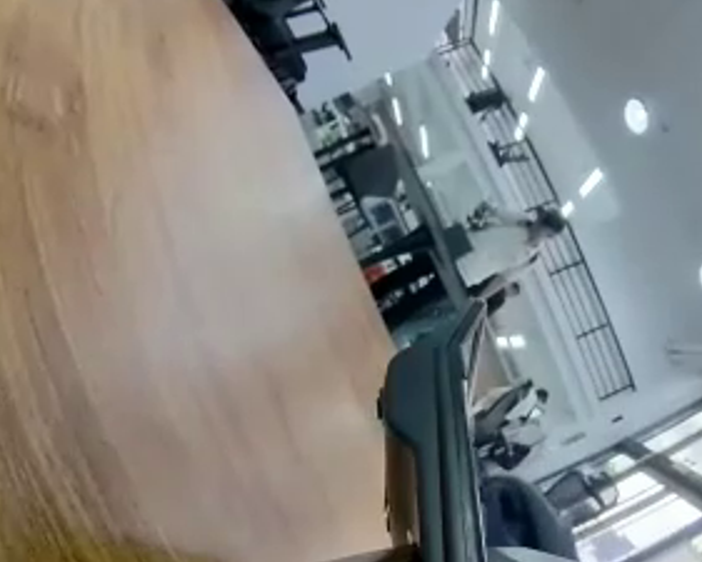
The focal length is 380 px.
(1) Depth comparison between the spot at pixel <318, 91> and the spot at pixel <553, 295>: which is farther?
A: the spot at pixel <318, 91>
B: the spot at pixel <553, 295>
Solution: B: the spot at pixel <553, 295>
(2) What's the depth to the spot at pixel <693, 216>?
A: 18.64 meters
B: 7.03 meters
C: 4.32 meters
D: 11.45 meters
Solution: C: 4.32 meters
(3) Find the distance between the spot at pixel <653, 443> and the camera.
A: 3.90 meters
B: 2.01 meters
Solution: A: 3.90 meters
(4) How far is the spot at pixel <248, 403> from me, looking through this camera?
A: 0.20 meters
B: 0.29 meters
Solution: A: 0.20 meters
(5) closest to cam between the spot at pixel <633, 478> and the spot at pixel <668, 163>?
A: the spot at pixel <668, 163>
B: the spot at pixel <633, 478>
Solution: B: the spot at pixel <633, 478>
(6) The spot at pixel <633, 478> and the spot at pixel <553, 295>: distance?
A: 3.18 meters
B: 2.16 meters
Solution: A: 3.18 meters
